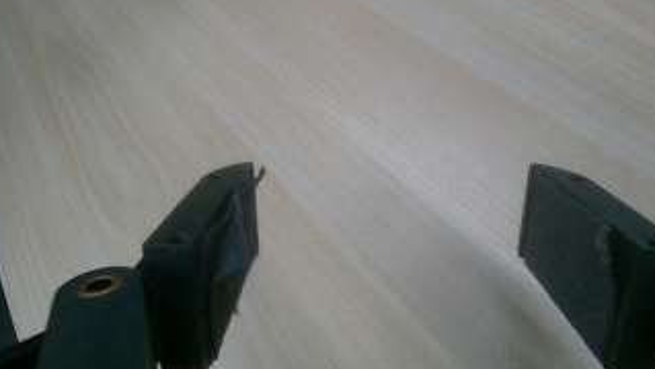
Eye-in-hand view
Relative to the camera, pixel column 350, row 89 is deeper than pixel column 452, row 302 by 45 mm.
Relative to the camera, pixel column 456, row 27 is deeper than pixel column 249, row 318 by 25 mm.
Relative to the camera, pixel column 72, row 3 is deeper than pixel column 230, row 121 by 83 mm.
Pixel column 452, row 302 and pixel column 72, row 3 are 277 mm apart.
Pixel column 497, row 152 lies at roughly 145 mm from the camera.
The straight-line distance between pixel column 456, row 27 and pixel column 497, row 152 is 59 mm.
